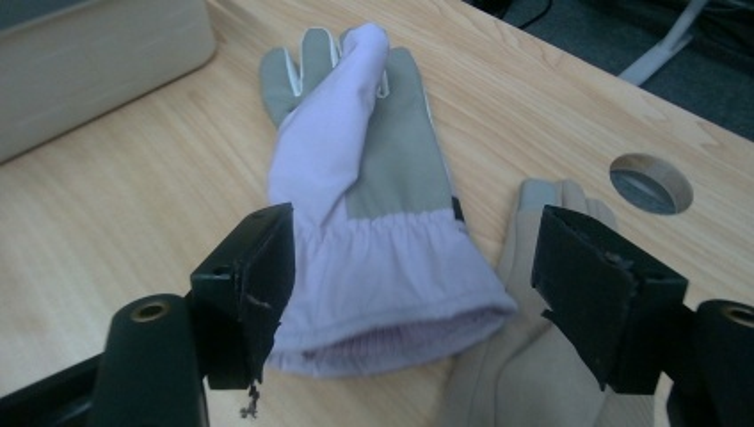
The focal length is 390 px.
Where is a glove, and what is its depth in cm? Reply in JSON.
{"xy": [399, 298], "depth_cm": 15.7}
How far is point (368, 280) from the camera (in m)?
0.163
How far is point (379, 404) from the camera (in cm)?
17.3
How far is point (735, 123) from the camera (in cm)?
113.8
